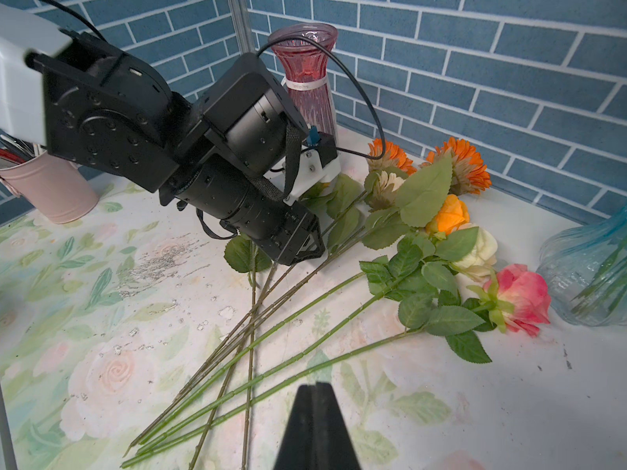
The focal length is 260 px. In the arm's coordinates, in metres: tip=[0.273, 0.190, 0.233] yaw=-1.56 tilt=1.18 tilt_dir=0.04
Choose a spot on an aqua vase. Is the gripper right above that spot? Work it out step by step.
Aqua vase: pixel (609, 268)
Going straight down, the gripper lands at: (326, 457)
Gap right in the picture ≈ 0.290 m
Gap up in the picture ≈ 0.137 m
Picture right, in the arm's axes = (cos(yaw), sin(yaw)) = (cos(-1.56), sin(-1.56)) = (0.011, -1.000)
Picture up, in the arm's axes = (-sin(yaw), cos(yaw)) = (1.000, 0.011)
Move = gap right * picture right + gap up * picture up = 0.290 * (0.011, -1.000) + 0.137 * (1.000, 0.011) = (0.140, -0.288) m
Target = tip + move = (0.273, 0.190) + (0.140, -0.288) = (0.413, -0.098) m
Length of the move = sqrt(0.140^2 + (-0.288)^2) = 0.320 m
Lined up (within 0.02 m)? 0.320 >= 0.02, so no
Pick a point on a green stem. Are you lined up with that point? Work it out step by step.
Green stem: pixel (329, 363)
Going straight down, the gripper lands at: (326, 457)
Gap right in the picture ≈ 0.007 m
Gap up in the picture ≈ 0.084 m
Picture right, in the arm's axes = (cos(yaw), sin(yaw)) = (cos(-1.56), sin(-1.56)) = (0.011, -1.000)
Picture up, in the arm's axes = (-sin(yaw), cos(yaw)) = (1.000, 0.011)
Move = gap right * picture right + gap up * picture up = 0.007 * (0.011, -1.000) + 0.084 * (1.000, 0.011) = (0.084, -0.006) m
Target = tip + move = (0.273, 0.190) + (0.084, -0.006) = (0.357, 0.184) m
Length of the move = sqrt(0.084^2 + (-0.006)^2) = 0.084 m
Lined up (within 0.02 m)? 0.084 >= 0.02, so no
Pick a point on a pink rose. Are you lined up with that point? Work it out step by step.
Pink rose: pixel (522, 299)
Going straight down, the gripper lands at: (326, 457)
Gap right in the picture ≈ 0.226 m
Gap up in the picture ≈ 0.131 m
Picture right, in the arm's axes = (cos(yaw), sin(yaw)) = (cos(-1.56), sin(-1.56)) = (0.011, -1.000)
Picture up, in the arm's axes = (-sin(yaw), cos(yaw)) = (1.000, 0.011)
Move = gap right * picture right + gap up * picture up = 0.226 * (0.011, -1.000) + 0.131 * (1.000, 0.011) = (0.133, -0.225) m
Target = tip + move = (0.273, 0.190) + (0.133, -0.225) = (0.406, -0.035) m
Length of the move = sqrt(0.133^2 + (-0.225)^2) = 0.261 m
Lined up (within 0.02 m)? 0.261 >= 0.02, so no
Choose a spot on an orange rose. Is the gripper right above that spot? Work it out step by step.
Orange rose: pixel (452, 216)
Going straight down, the gripper lands at: (326, 457)
Gap right in the picture ≈ 0.187 m
Gap up in the picture ≈ 0.251 m
Picture right, in the arm's axes = (cos(yaw), sin(yaw)) = (cos(-1.56), sin(-1.56)) = (0.011, -1.000)
Picture up, in the arm's axes = (-sin(yaw), cos(yaw)) = (1.000, 0.011)
Move = gap right * picture right + gap up * picture up = 0.187 * (0.011, -1.000) + 0.251 * (1.000, 0.011) = (0.253, -0.184) m
Target = tip + move = (0.273, 0.190) + (0.253, -0.184) = (0.526, 0.006) m
Length of the move = sqrt(0.253^2 + (-0.184)^2) = 0.313 m
Lined up (within 0.02 m)? 0.313 >= 0.02, so no
